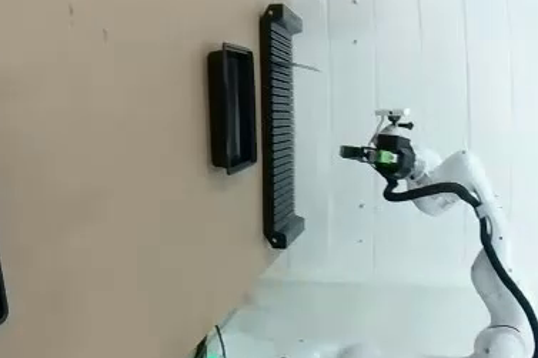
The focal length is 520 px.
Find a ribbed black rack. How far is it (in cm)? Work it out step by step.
Position in the image: (280, 23)
Endpoints: (280, 4), (282, 248)
Span in pixels = √((282 − 280)² + (248 − 4)²) = 244 px
True span ≈ 47.8 cm
Depth = focal length × true span / span in pixels = 520 × 47.8 / 244 = 101.9 cm
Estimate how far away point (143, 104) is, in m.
0.540
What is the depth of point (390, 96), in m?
1.989
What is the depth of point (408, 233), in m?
2.087
